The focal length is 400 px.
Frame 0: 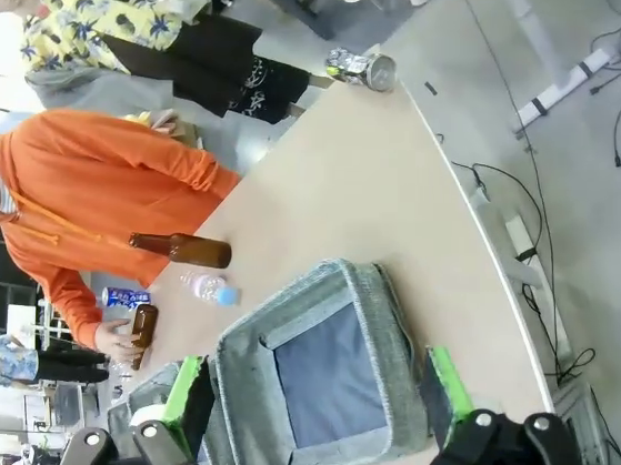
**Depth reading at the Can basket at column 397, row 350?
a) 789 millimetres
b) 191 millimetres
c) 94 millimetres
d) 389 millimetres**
d) 389 millimetres

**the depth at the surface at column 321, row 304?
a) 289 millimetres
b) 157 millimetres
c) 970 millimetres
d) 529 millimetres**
d) 529 millimetres

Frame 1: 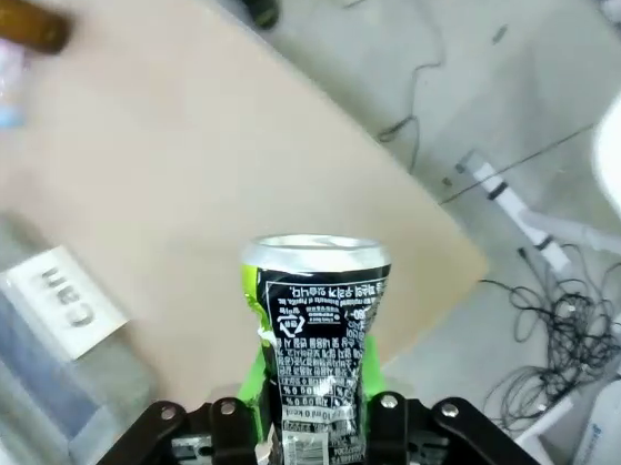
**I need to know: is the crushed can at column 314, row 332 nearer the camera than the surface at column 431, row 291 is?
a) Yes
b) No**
a) Yes

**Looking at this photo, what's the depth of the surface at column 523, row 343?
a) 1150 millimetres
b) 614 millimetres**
a) 1150 millimetres

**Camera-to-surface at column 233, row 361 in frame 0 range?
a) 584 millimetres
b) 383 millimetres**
a) 584 millimetres

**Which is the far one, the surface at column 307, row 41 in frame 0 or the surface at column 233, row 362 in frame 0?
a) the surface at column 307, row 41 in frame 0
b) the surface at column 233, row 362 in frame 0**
a) the surface at column 307, row 41 in frame 0

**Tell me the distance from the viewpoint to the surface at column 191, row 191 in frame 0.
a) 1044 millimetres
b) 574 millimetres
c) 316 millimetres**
a) 1044 millimetres

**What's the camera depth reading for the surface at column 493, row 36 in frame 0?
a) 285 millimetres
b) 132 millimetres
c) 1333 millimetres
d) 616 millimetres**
c) 1333 millimetres

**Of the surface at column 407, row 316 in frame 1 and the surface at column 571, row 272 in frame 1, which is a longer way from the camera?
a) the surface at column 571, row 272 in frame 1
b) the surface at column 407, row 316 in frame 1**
a) the surface at column 571, row 272 in frame 1

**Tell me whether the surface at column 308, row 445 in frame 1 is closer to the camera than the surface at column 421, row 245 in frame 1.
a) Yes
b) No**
a) Yes

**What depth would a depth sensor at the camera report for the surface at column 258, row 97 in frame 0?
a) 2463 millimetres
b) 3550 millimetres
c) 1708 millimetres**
c) 1708 millimetres

